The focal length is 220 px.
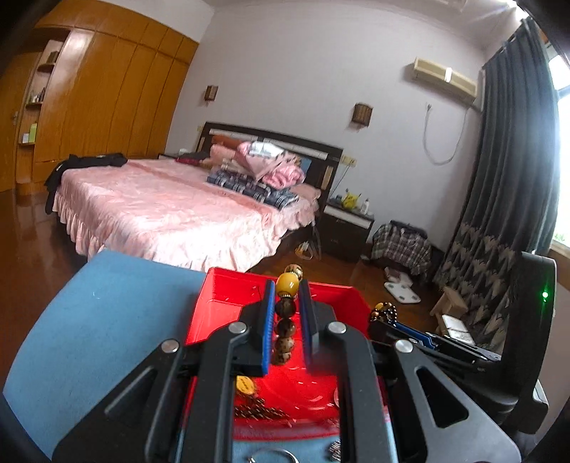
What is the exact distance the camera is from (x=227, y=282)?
32.2 centimetres

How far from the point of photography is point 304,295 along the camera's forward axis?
10.2 cm

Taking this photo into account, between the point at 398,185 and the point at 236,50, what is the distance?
292.2 centimetres

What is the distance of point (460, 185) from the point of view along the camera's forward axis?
1813mm

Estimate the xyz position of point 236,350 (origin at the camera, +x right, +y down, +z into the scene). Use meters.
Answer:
(-0.018, 0.042, 0.070)

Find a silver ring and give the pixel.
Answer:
(271, 456)

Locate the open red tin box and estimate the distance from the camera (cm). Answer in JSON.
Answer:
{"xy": [221, 306], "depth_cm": 32.6}

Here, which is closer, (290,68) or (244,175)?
(244,175)

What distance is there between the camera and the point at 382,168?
2115mm

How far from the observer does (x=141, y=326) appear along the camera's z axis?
23.0 cm

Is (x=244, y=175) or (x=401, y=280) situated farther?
(x=401, y=280)

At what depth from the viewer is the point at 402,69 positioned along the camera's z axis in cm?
172.8

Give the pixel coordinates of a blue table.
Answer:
[100, 321]

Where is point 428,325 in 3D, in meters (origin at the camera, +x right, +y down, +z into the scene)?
(1.043, 0.675, 1.269)

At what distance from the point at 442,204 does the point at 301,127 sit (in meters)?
1.823

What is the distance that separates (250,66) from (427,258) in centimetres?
320.4

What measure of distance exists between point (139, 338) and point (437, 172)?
260.6 centimetres

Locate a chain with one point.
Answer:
[257, 411]

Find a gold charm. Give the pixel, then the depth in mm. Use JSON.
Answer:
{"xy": [245, 385], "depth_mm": 197}

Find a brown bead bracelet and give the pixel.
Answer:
(285, 328)

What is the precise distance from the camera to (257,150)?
51.60 inches

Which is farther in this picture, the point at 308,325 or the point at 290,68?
the point at 290,68

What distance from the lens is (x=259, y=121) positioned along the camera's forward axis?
2458 millimetres
